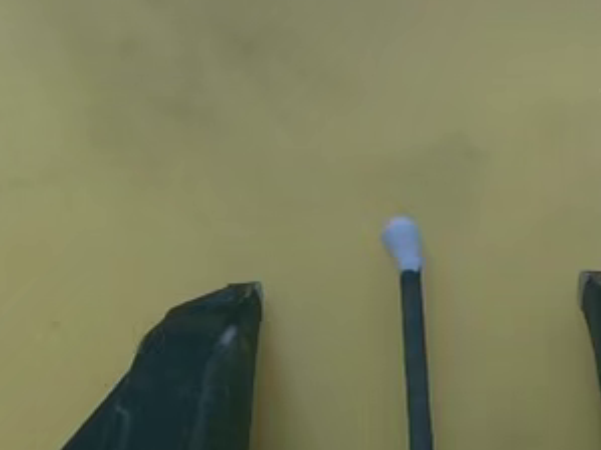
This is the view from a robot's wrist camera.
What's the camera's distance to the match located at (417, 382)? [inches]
3.7 inches.
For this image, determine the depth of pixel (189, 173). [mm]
122 millimetres.
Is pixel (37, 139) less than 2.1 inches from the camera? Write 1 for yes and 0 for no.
0
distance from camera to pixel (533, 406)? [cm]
9.7 centimetres.
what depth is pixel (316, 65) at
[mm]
135 millimetres.
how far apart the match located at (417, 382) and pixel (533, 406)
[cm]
1.6 centimetres.
